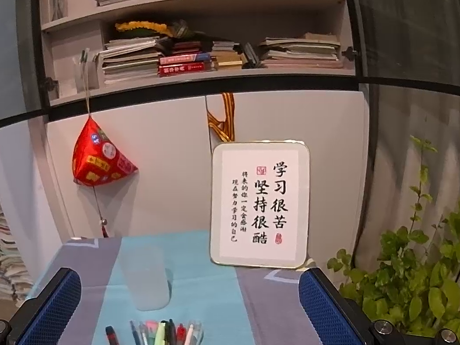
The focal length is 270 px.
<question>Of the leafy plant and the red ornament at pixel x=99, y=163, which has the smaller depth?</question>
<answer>the leafy plant</answer>
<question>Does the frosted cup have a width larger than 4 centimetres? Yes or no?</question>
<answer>yes</answer>
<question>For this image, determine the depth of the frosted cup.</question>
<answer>39.5 centimetres</answer>
